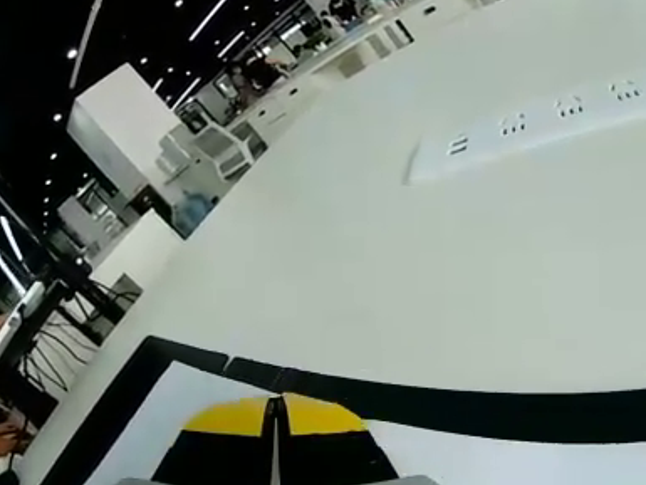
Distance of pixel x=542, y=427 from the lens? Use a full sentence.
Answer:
Measured from the camera, pixel x=542, y=427 is 7.7cm away.
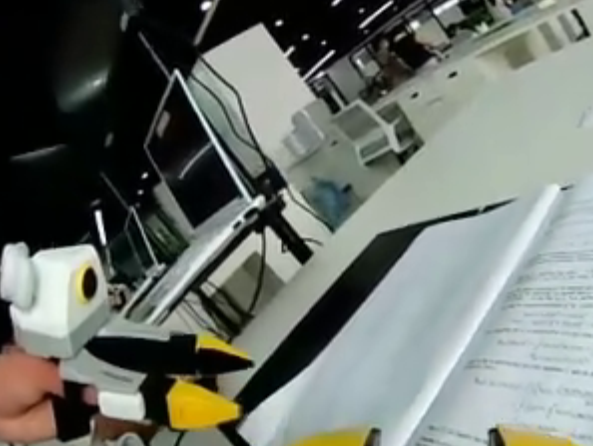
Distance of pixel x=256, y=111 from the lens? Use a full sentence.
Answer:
Measured from the camera, pixel x=256, y=111 is 461.2cm away.
